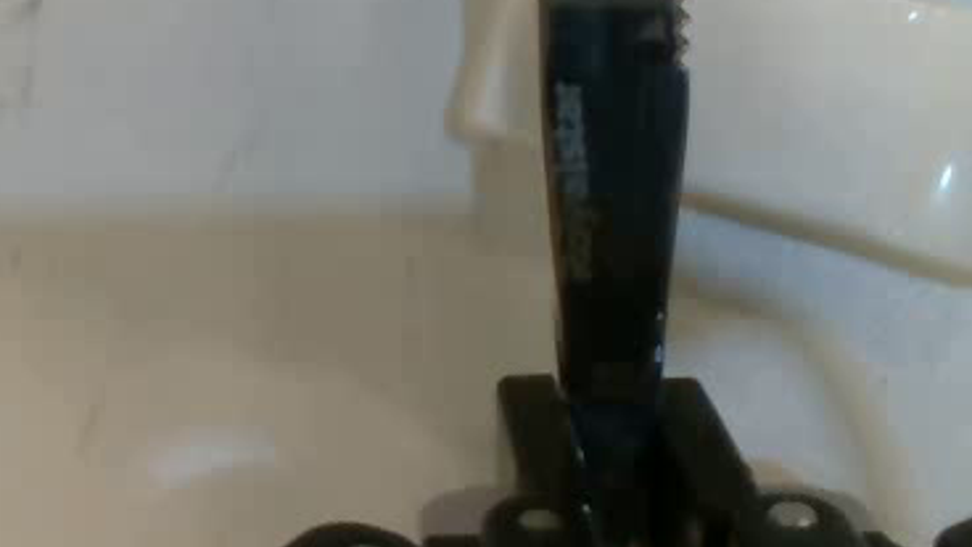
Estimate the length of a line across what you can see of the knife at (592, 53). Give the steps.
True span ~ 1.4 cm
Edge pixels: (543, 55), (683, 51)
Span in the image = sqrt((683 - 543)**2 + (55 - 51)**2) = 140 px
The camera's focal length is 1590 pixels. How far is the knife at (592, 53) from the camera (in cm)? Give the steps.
Distance = focal length * true span / span in the image = 1590 * 1.4 / 140 = 15.9 cm
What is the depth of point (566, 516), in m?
0.14
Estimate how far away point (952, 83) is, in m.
0.20
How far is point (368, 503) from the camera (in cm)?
22.1
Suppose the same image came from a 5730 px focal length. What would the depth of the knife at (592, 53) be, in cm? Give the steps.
Distance = focal length * true span / span in the image = 5730 * 1.4 / 140 = 57.3 cm
